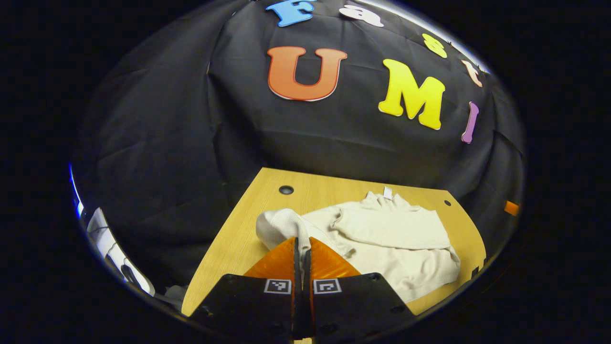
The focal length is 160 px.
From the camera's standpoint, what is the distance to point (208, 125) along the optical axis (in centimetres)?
51.6

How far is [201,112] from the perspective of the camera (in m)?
0.463

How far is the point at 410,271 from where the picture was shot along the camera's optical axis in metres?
0.224

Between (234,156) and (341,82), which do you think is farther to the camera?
(234,156)

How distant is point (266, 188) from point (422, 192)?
71.6cm

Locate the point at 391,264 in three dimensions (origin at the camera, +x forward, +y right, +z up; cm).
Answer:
(24.9, 20.1, -23.4)

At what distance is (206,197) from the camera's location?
0.616 meters

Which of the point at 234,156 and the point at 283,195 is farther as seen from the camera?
the point at 234,156

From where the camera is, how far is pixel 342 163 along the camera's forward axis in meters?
0.625

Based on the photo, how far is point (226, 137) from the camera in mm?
591

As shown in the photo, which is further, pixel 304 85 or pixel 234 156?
pixel 234 156

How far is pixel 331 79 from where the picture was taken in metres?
0.457

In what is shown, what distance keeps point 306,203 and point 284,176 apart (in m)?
0.184

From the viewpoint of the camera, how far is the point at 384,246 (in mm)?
301

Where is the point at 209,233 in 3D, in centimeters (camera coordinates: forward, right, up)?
(66.6, -52.1, -36.8)

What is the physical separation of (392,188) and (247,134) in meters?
0.688

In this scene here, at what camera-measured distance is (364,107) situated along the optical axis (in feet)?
1.626

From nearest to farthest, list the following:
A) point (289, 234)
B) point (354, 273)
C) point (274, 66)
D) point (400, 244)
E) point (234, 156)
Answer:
1. point (354, 273)
2. point (289, 234)
3. point (400, 244)
4. point (274, 66)
5. point (234, 156)

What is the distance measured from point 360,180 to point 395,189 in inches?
6.66

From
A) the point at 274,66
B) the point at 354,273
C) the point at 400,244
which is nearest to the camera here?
the point at 354,273

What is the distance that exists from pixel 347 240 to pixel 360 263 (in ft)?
0.257

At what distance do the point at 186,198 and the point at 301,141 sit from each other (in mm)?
579

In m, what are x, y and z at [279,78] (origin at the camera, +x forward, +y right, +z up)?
(0.465, -0.094, 0.418)
